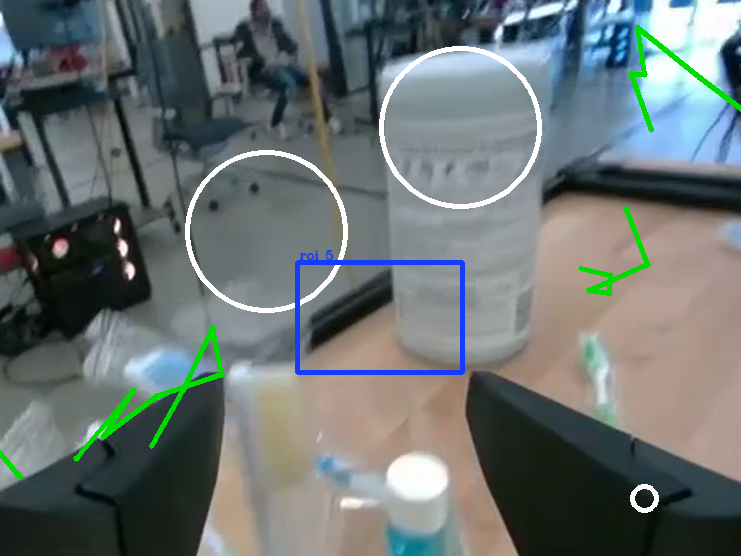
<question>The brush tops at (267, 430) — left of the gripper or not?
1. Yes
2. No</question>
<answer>1</answer>
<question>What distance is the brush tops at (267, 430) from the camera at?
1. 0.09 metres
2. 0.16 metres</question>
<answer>2</answer>
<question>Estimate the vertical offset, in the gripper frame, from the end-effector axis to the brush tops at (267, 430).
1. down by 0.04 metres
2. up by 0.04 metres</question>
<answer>1</answer>
